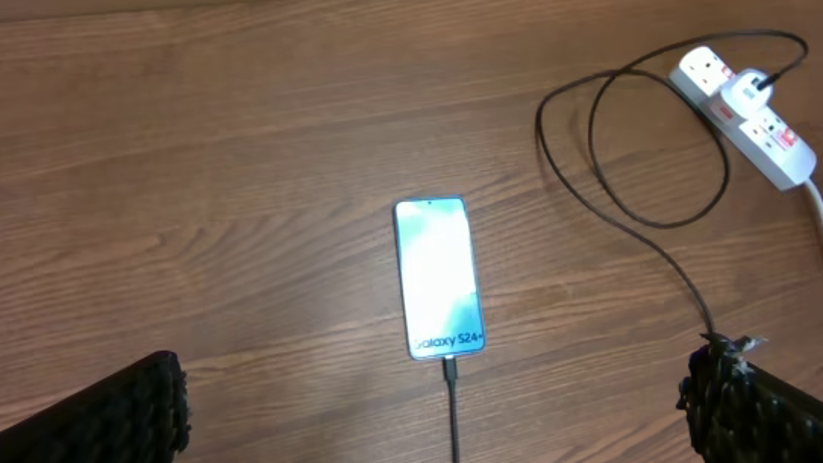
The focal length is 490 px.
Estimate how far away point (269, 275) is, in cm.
47.3
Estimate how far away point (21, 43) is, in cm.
49.8
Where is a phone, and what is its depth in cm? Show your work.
Location: (437, 251)
Opposite edges: (430, 198), (448, 355)
Apparent span = sqrt((448 - 430)**2 + (355 - 198)**2) = 158 px
Actual span ~ 15.7 cm
Distance = focal length * actual span / apparent span = 490 * 15.7 / 158 = 48.7 cm
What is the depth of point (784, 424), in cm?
6.5
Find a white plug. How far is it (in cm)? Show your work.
Location: (726, 96)
Opposite edges: (691, 51), (811, 172)
Apparent span = sqrt((811 - 691)**2 + (172 - 51)**2) = 170 px
Actual span ~ 20.5 cm
Distance = focal length * actual span / apparent span = 490 * 20.5 / 170 = 59.1 cm
